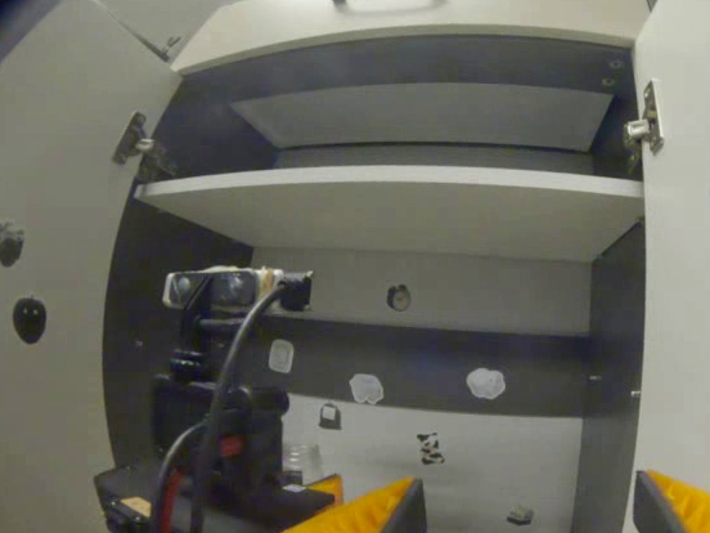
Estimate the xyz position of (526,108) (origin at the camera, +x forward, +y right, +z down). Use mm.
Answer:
(429, 184, -219)

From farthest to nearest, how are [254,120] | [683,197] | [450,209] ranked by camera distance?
[254,120]
[450,209]
[683,197]

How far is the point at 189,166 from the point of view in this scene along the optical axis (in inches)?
18.57

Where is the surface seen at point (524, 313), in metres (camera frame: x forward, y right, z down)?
(0.510, 0.223, 0.071)

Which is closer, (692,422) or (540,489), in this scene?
(692,422)

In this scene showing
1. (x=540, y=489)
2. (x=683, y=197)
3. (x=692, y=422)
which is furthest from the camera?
(x=540, y=489)

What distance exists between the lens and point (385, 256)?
1.952 ft

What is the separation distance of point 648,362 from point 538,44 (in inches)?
12.25

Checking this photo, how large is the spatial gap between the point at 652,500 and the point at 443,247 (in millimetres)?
427

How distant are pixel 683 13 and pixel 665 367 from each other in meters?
0.252

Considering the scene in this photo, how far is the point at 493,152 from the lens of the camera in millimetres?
553

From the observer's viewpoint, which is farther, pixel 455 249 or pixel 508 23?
pixel 455 249

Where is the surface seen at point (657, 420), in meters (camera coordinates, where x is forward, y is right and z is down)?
(0.167, 0.161, 0.098)

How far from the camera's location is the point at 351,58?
373 mm

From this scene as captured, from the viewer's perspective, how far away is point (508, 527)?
44.0 cm

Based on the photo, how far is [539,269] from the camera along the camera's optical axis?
0.515 metres

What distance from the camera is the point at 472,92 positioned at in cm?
41.6

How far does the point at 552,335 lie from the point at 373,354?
0.819 feet

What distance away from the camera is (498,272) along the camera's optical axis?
535mm

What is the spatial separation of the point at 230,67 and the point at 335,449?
573mm

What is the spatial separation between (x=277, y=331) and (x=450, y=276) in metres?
0.279

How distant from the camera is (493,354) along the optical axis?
1.679 ft

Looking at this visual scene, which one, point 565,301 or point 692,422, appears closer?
point 692,422
